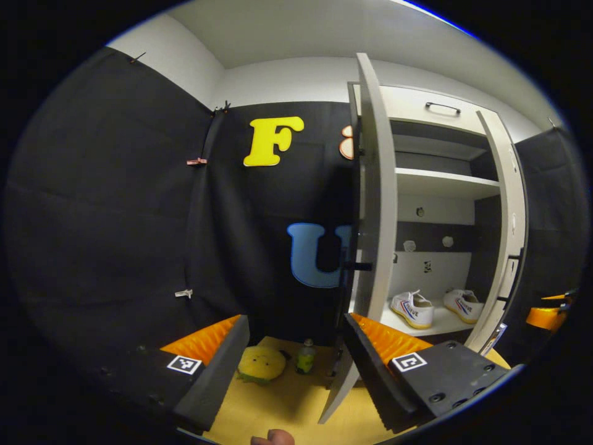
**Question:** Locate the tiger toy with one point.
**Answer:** I don't see a tiger toy.

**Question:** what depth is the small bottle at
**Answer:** It's roughly 21.8 inches from the lens.

